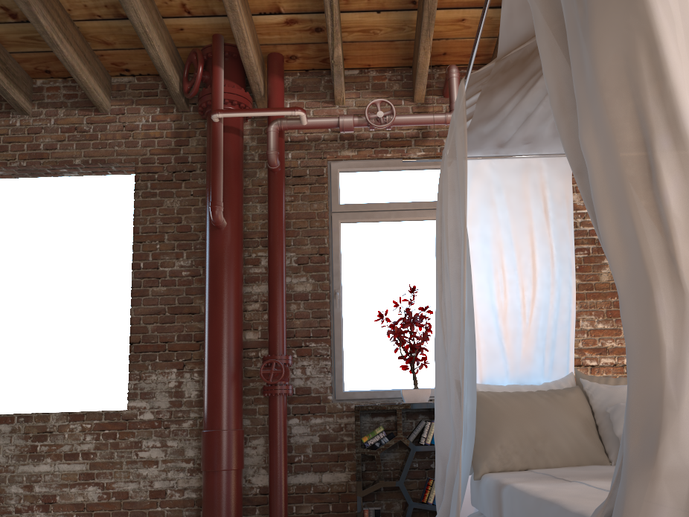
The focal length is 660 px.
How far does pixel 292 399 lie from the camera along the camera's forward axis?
449 cm

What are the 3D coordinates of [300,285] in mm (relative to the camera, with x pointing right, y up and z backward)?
(-309, -194, -4701)

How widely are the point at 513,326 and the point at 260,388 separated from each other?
1.99 meters

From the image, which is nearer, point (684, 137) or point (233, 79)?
point (684, 137)

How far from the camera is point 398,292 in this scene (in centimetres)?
475

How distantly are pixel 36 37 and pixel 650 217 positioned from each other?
4671 mm

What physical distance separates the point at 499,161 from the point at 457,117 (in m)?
0.77

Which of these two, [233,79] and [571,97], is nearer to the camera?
[571,97]

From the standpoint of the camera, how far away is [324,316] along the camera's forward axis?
463cm

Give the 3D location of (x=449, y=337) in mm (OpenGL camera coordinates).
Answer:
(488, -367, -3019)

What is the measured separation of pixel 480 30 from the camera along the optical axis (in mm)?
2423

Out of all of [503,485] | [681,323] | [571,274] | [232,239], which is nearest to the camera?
[681,323]

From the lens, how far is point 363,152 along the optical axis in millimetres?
4938

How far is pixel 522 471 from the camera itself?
2.75 m

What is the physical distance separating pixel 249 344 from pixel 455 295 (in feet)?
6.84

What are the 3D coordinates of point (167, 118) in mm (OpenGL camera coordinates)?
(-1323, 1033, -5074)

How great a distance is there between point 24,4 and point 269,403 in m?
2.76

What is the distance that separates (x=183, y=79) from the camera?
4.91 m

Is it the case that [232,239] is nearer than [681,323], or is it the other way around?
[681,323]

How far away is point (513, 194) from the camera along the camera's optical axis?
11.4ft

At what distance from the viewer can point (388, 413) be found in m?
4.44

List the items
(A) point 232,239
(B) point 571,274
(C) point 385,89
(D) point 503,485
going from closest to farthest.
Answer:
(D) point 503,485, (B) point 571,274, (A) point 232,239, (C) point 385,89

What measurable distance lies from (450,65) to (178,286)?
2.46 m
